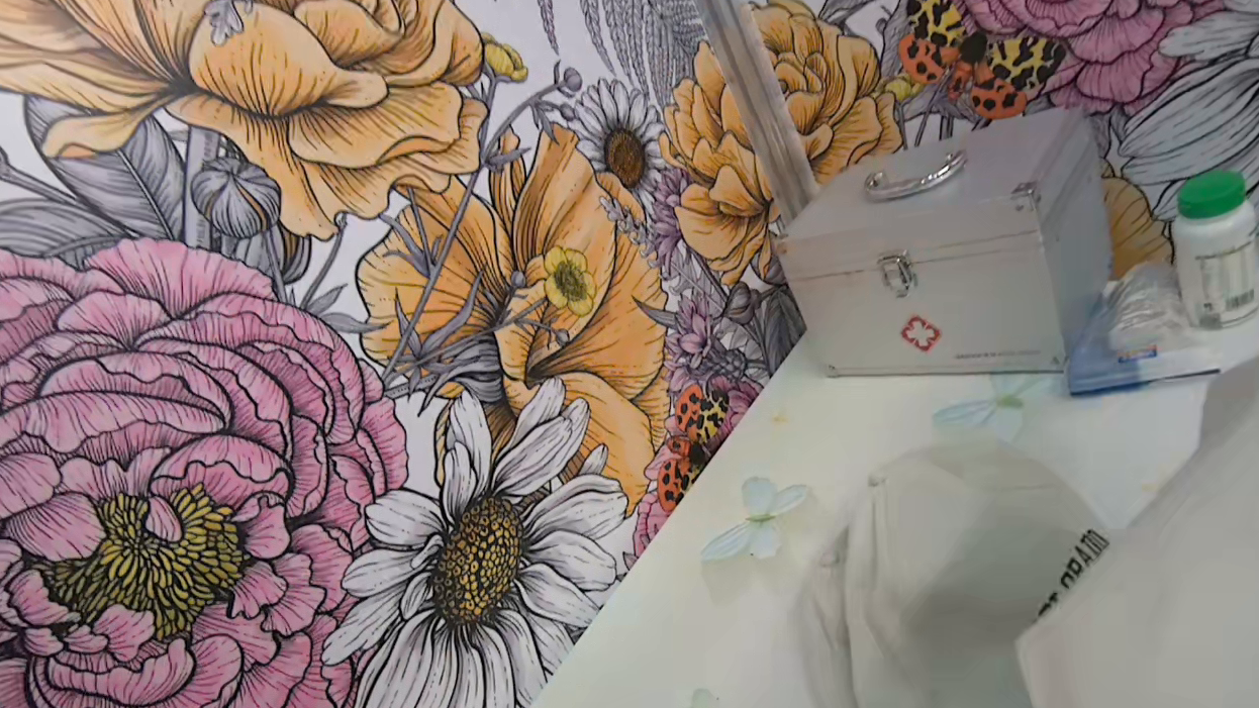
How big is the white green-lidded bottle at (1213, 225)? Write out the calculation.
Physical span: about 11.1 cm
Edges: (1212, 171), (1217, 326)
Span in the image = sqrt((1217 - 1212)^2 + (326 - 171)^2) = 155 px
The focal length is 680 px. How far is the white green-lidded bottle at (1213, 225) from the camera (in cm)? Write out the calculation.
Depth = focal length * physical span / span in the image = 680 * 11.1 / 155 = 48.7 cm
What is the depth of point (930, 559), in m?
0.395
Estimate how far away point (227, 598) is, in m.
0.459
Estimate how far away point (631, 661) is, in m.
0.599
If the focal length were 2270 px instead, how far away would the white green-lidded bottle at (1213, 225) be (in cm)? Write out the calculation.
Depth = focal length * physical span / span in the image = 2270 * 11.1 / 155 = 162.6 cm
